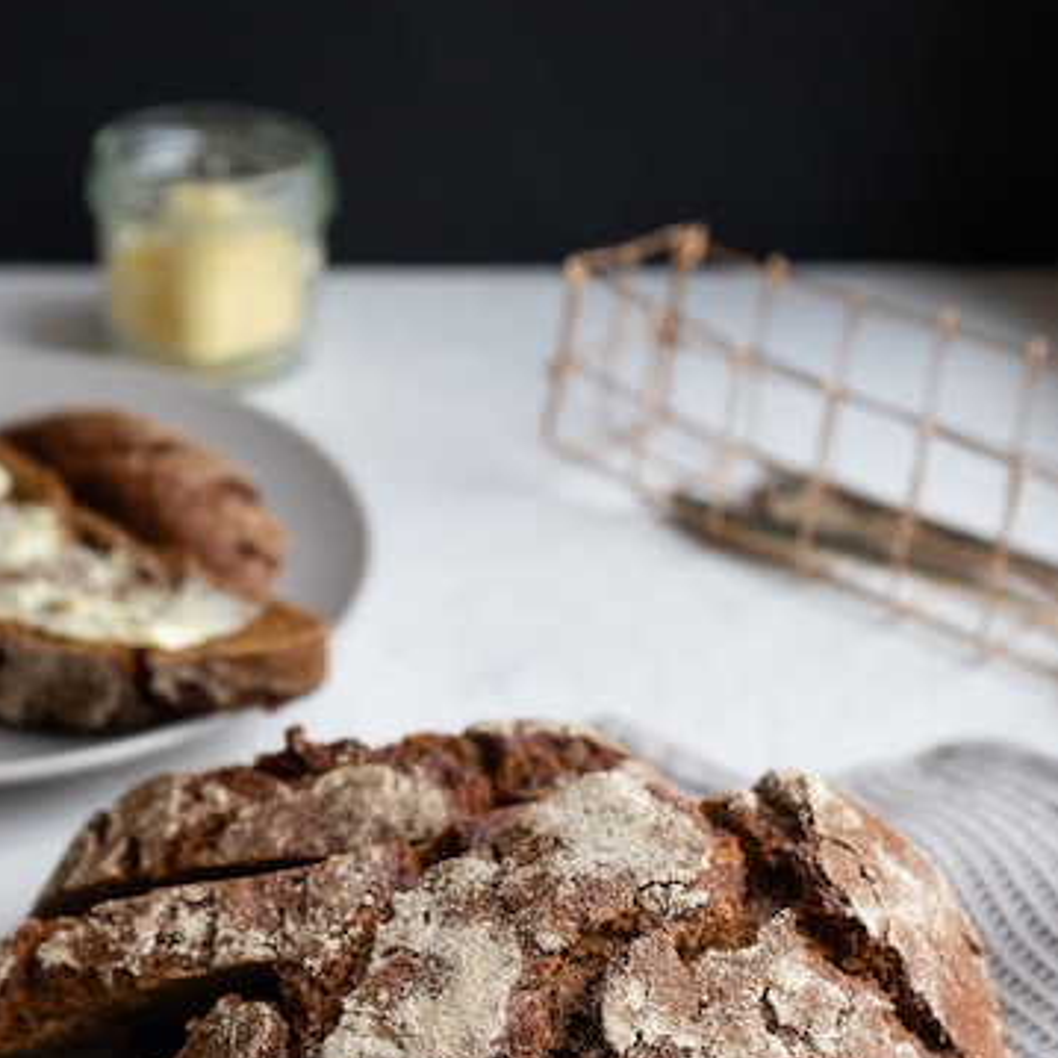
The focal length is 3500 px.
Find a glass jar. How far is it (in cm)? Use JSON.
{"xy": [210, 234], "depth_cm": 104.2}
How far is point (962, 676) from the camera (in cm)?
94.7
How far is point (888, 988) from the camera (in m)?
0.713
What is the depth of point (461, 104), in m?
1.144
